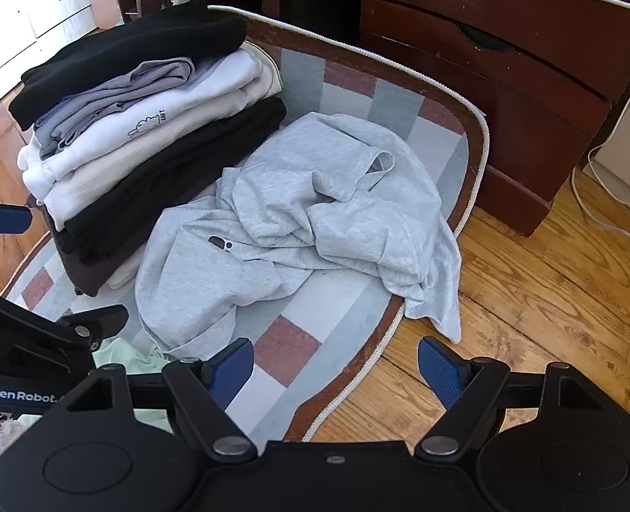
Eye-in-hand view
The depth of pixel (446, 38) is thirty-six centimetres.
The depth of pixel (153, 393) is eight centimetres.
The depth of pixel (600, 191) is fifty-four centimetres.
